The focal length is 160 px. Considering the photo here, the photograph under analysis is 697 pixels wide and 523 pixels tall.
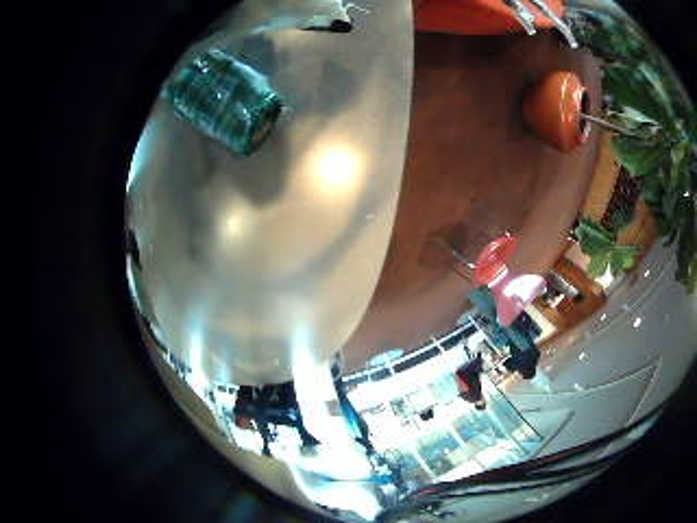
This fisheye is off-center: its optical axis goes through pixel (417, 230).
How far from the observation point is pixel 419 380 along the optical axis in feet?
7.665

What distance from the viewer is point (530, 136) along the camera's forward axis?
46.81 inches

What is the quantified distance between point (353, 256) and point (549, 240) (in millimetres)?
4344

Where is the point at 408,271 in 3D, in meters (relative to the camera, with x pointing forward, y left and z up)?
(1.364, 0.087, -0.349)

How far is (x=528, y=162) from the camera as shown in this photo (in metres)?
1.365

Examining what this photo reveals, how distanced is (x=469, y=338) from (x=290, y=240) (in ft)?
12.297

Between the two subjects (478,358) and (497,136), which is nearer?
(497,136)

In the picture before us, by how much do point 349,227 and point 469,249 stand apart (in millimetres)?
1623

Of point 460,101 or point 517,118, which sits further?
point 517,118

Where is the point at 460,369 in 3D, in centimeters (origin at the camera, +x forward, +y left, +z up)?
(205.9, -67.1, -222.1)

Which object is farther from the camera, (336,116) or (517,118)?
(517,118)

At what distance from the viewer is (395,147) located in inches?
3.71

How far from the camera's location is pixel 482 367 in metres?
2.086

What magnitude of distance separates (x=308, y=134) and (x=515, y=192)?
180.1 cm

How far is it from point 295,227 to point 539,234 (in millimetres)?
3270

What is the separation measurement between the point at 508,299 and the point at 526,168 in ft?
4.117

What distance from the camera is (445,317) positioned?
7.723ft

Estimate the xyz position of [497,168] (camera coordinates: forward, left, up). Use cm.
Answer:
(121.4, -64.9, 50.5)

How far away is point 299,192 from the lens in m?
0.081

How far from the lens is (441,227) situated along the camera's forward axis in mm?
1261

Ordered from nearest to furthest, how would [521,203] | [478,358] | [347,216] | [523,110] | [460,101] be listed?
[347,216]
[460,101]
[523,110]
[521,203]
[478,358]

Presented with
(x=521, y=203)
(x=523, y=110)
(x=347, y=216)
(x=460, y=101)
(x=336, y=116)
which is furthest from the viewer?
(x=521, y=203)

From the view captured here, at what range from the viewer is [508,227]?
1.788 meters
